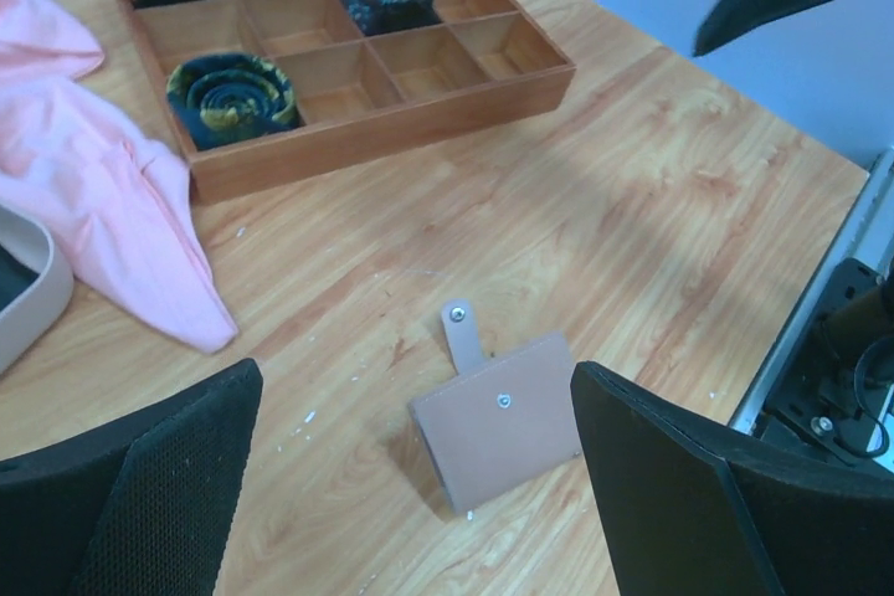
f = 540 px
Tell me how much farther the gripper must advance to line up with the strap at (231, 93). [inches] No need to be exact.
That'd be 12 inches.
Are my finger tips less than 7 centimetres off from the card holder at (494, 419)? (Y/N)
N
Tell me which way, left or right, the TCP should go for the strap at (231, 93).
Left, judging by the image.
